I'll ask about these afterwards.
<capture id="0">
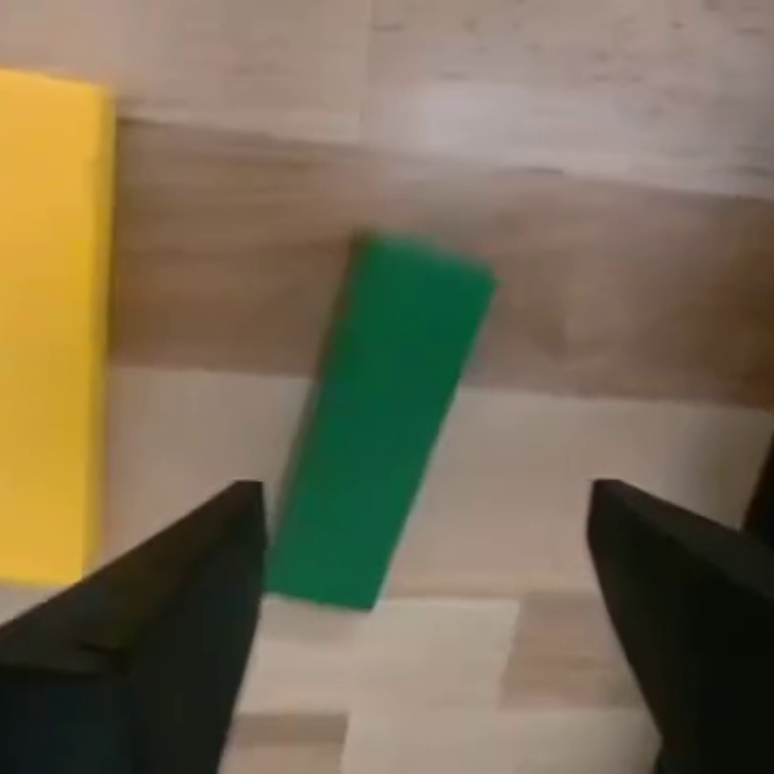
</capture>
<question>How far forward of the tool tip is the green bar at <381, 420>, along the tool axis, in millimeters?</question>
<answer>Moving straight along its axis, the tool tip reaches the level of the green bar at <381, 420> after 28 mm.</answer>
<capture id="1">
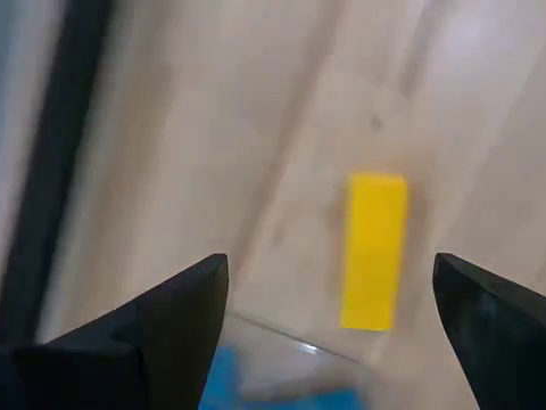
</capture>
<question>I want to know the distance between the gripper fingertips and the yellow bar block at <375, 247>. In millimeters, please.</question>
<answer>The yellow bar block at <375, 247> lies roughly 68 mm from the fingertips.</answer>
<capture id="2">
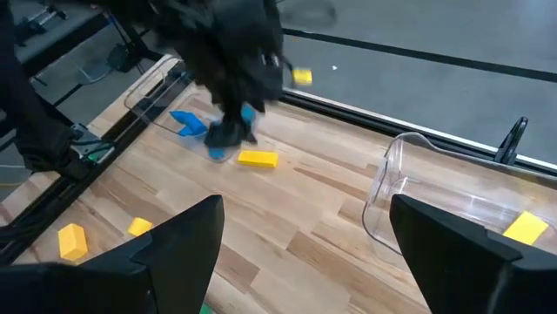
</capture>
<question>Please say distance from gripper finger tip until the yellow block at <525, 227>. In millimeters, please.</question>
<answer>Measured at the fingertips, my distance to the yellow block at <525, 227> is 418 mm.</answer>
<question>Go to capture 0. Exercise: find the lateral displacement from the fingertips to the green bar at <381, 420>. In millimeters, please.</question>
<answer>The lateral move that lines the hand up with the green bar at <381, 420> is 9 mm to the left.</answer>
